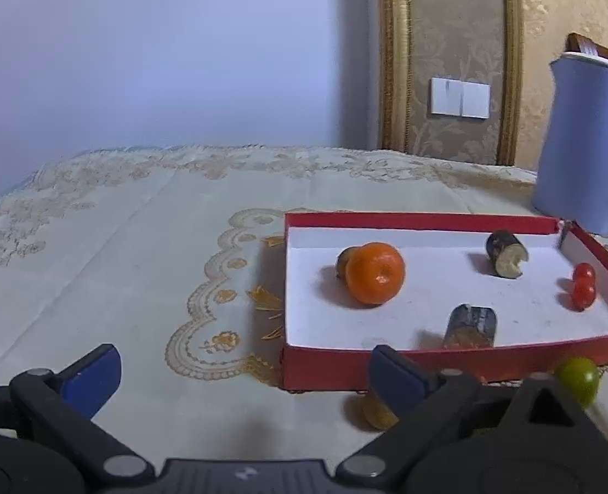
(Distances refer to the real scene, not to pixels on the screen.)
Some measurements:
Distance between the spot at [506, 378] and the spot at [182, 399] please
202 millimetres
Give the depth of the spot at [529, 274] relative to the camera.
359 millimetres
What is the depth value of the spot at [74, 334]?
260 millimetres
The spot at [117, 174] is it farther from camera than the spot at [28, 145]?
No
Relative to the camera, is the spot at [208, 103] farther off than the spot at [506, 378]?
Yes
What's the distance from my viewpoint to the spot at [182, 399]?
218 millimetres
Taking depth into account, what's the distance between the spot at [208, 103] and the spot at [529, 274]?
859 millimetres
